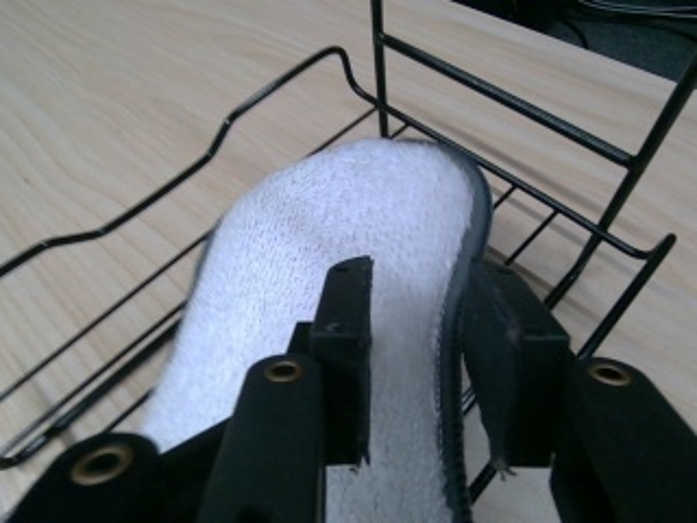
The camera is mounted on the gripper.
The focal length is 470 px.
<question>Measure how far the point at (x=44, y=327) and the point at (x=373, y=168) are from each other. (Unit: m)</question>
<answer>0.157 m</answer>
<question>If I'm looking through this camera, how far away is the point at (x=360, y=120)? (Unit: m)</question>
<answer>0.245 m</answer>
<question>From where this photo was taken, how far away is the point at (x=44, y=327)? (Unit: m)</question>
<answer>0.203 m</answer>
